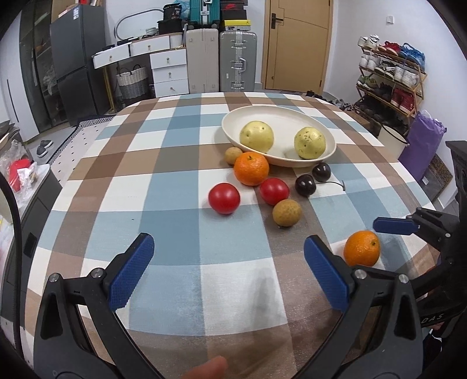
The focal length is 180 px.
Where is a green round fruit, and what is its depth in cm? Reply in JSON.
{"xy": [308, 141], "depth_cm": 28.0}
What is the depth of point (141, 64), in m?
1.82
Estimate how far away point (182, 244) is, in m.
0.20
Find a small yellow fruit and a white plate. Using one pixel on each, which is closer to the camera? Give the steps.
Small yellow fruit: pixel (287, 211), depth: about 19.9 cm
White plate: pixel (286, 121), depth: about 42.5 cm
Comparison: 19.9 < 42.5
Closer: small yellow fruit
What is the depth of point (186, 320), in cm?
13.4
